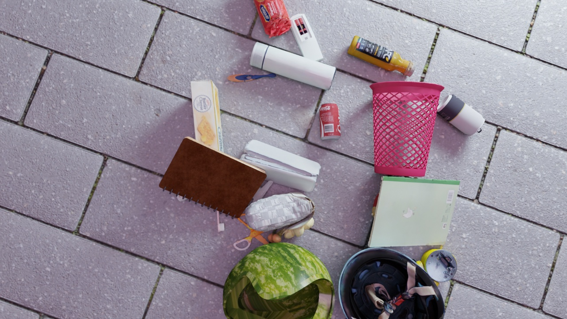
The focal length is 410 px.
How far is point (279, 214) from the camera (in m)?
0.99
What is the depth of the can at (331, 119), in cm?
109.8
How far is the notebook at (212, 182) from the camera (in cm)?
102.4
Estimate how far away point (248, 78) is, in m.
1.12
